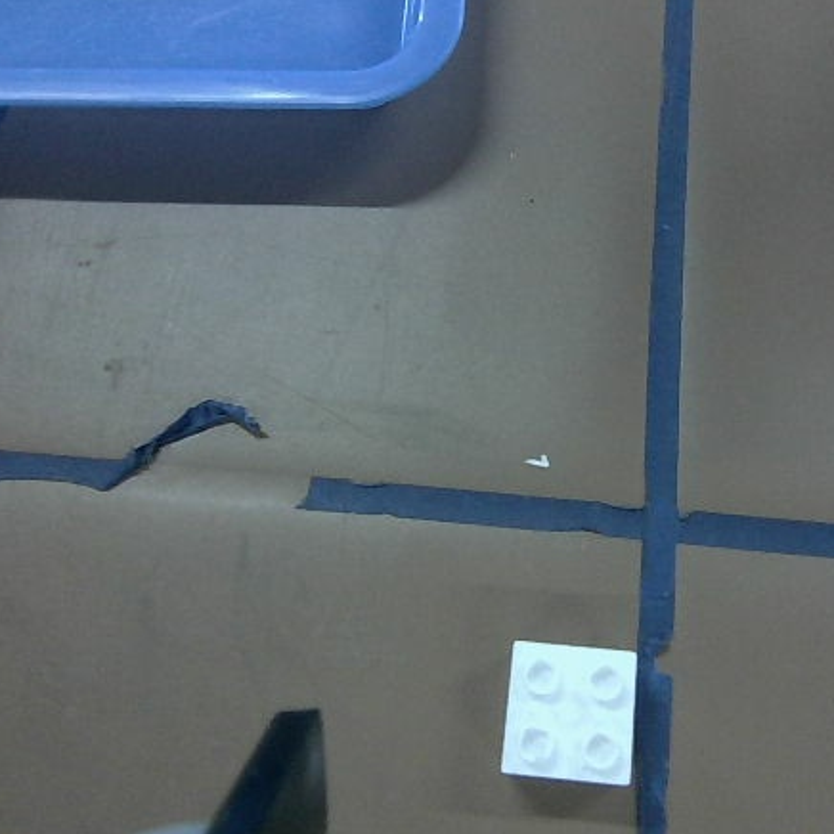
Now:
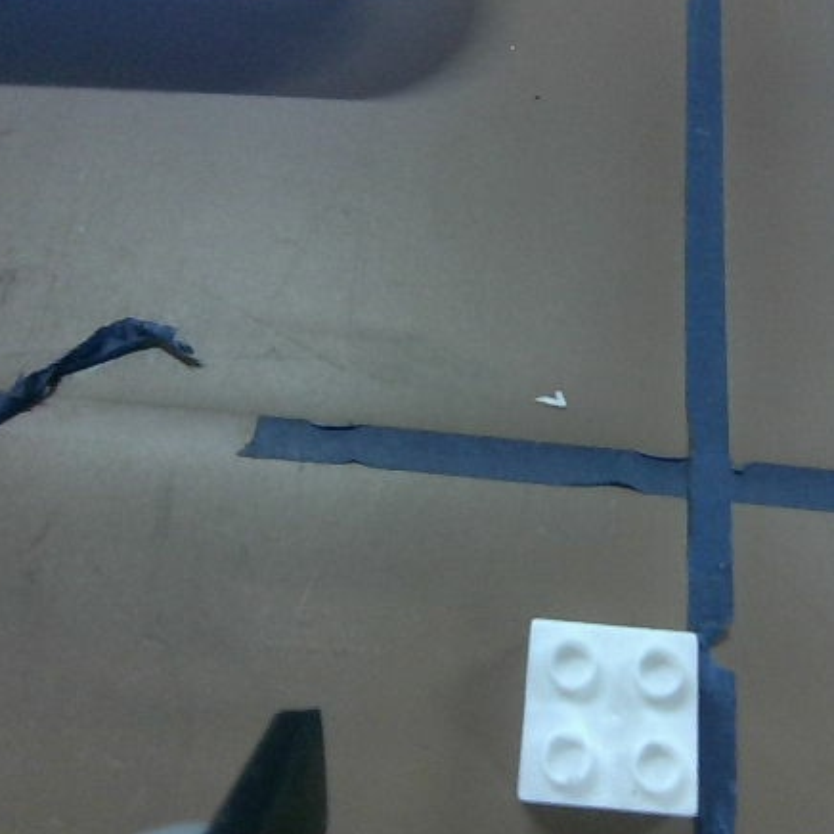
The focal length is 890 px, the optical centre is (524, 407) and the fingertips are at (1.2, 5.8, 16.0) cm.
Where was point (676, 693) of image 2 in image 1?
[617, 698]
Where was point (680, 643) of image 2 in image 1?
[623, 660]
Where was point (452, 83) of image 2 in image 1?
[463, 189]
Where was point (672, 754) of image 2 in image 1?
[613, 741]
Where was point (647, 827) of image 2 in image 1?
[597, 792]
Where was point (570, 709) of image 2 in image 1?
[540, 709]
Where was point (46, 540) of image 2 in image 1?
[156, 575]
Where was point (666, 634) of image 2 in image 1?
[615, 652]
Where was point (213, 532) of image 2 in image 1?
[279, 569]
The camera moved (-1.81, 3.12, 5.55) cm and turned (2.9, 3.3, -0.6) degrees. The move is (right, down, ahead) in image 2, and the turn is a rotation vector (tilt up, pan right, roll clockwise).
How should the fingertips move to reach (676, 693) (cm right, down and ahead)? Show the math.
In image 1: (617, 698)
Lens distortion: small
Without the rotation = (617, 698) rotated by (-2.9, -3.3, 0.6) degrees = (563, 748)
Parallax in x = 563 - 676 = -113 px
Pixels from centre = 563 - 524 = 39 px
Depth = (focal length * move right - pixels from centre * move ahead) / parallax = (890 * (-1.81) - 39 * 5.55) / (-113) = (-1610.9 - 216.45) / (-113) = -1827.35 / (-113) = 16.2 cm
Right of the camera = (x - centre x) * depth / focal length = (676 - 524) * 16.2 / 890 = 2.8 cm
Down from the camera = (y - centre y) * depth / focal length = (693 - 407) * 16.2 / 890 = 5.2 cm
Offset = (right, down, depth) - fingertips = (2.8, 5.2, 16.2) - (1.2, 5.8, 16.0) = (1.6, -0.6, 0.2) cm
Would the fingertips close on that exact spot? yes
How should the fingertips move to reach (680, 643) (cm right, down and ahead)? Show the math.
In image 1: (623, 660)
Lens distortion: small
Without the rotation = (623, 660) rotated by (-2.9, -3.3, 0.6) degrees = (570, 709)
Parallax in x = 570 - 680 = -110 px
Pixels from centre = 570 - 524 = 46 px
Depth = (focal length * move right - pixels from centre * move ahead) / parallax = (890 * (-1.81) - 46 * 5.55) / (-110) = (-1610.9 - 255.3) / (-110) = -1866.2 / (-110) = 17.0 cm
Right of the camera = (x - centre x) * depth / focal length = (680 - 524) * 17.0 / 890 = 3.0 cm
Down from the camera = (y - centre y) * depth / focal length = (643 - 407) * 17.0 / 890 = 4.5 cm
Offset = (right, down, depth) - fingertips = (3.0, 4.5, 17.0) - (1.2, 5.8, 16.0) = (1.8, -1.3, 1.0) cm
Would the fingertips close on that exact spot? maybe
